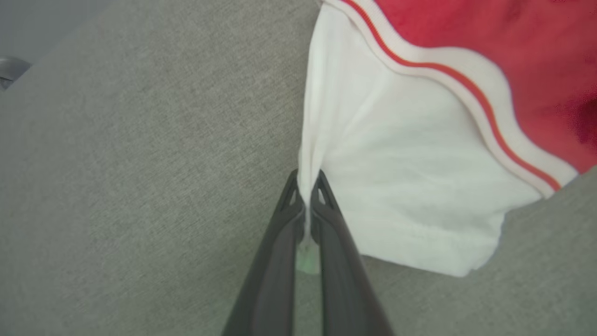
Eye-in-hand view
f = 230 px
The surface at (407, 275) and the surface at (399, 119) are 8.0 centimetres apart.
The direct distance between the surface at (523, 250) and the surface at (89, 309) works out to 25.0 centimetres.
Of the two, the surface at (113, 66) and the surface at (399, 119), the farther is the surface at (113, 66).
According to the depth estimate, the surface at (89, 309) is 13.4 centimetres from the camera.
